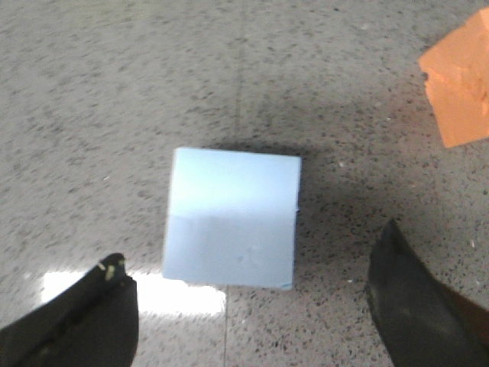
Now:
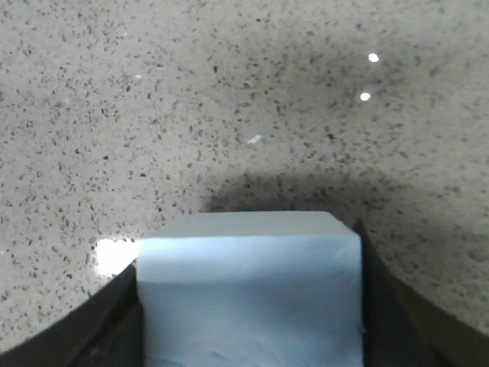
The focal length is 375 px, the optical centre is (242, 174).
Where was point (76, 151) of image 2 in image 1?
out of view
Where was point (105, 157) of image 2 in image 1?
out of view
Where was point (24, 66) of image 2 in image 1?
out of view
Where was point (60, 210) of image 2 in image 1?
out of view
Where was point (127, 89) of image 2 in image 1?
out of view
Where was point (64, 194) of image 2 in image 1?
out of view
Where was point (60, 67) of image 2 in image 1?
out of view
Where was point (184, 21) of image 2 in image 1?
out of view
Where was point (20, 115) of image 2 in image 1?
out of view
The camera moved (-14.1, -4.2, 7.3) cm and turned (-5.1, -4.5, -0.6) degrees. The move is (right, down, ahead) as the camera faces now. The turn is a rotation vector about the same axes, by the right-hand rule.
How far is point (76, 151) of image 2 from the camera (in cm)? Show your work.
Same point in image 1: out of view, so can't triangulate
Depth ≈ 17.7 cm
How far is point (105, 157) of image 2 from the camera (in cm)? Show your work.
Same point in image 1: out of view, so can't triangulate
Depth ≈ 17.6 cm
